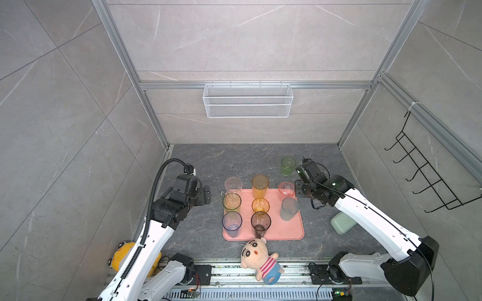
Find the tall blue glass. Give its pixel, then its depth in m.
(232, 224), 0.857 m
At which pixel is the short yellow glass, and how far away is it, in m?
(259, 204), 0.910 m
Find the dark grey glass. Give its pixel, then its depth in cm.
(260, 224), 86.6 cm
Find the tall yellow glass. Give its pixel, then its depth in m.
(259, 187), 0.854 m
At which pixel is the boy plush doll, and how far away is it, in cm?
(255, 250), 72.8 cm
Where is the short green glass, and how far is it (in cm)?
(287, 168), 101.5 cm
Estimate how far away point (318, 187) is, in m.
0.546
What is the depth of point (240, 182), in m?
0.881
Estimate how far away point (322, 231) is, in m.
0.869
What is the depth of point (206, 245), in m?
0.827
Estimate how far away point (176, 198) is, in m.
0.532
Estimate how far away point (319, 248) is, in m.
0.819
